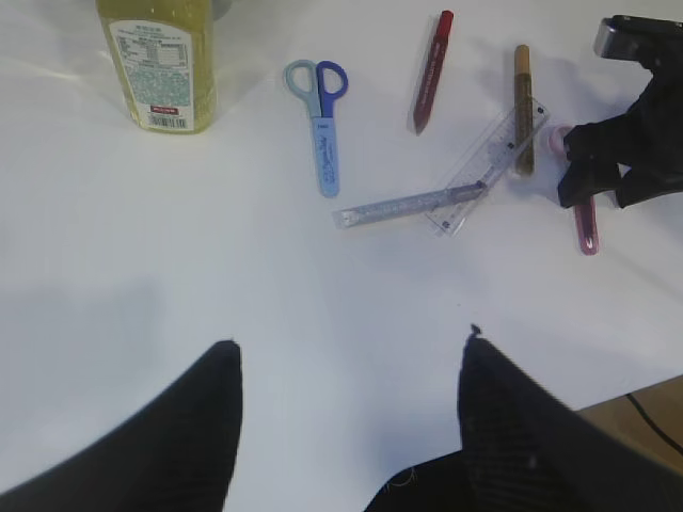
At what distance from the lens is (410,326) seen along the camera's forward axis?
0.397 meters

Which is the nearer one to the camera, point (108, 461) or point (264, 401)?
point (108, 461)

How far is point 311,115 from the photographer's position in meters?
0.431

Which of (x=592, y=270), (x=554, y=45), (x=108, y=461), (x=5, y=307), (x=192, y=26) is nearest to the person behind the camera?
(x=108, y=461)

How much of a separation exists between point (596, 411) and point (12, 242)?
443 millimetres

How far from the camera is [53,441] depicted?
32.8 centimetres

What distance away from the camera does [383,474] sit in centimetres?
36.2

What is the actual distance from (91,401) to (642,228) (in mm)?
460

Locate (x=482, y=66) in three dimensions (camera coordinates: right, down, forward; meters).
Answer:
(0.130, -0.159, 0.488)

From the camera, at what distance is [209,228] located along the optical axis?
0.389m

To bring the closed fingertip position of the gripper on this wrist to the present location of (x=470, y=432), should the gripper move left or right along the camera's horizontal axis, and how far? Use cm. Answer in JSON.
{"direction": "right", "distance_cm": 2.5}

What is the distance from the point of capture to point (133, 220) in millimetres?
379

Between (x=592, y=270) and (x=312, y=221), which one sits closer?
(x=312, y=221)

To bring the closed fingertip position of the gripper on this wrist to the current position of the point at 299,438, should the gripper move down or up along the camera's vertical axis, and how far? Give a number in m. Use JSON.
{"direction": "down", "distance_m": 0.105}

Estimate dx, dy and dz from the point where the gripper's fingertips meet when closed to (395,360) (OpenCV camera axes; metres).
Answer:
(0.037, 0.058, 0.267)

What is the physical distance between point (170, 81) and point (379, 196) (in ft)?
0.585

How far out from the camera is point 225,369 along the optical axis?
0.339 feet

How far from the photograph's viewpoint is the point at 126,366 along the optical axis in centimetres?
34.9

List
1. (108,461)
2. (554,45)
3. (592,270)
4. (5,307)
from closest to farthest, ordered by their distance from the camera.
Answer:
(108,461) < (5,307) < (592,270) < (554,45)

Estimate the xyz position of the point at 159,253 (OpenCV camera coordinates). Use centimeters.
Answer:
(-13.0, 1.1, 37.6)

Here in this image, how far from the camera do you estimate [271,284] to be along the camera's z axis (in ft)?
1.265

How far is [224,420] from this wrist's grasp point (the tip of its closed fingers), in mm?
31

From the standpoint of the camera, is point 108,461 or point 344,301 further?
point 344,301

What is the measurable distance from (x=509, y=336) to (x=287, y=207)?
0.657 feet

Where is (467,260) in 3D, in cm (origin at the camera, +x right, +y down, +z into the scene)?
(10.2, 1.8, 42.4)

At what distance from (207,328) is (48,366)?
0.100m

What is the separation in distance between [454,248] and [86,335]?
276 mm
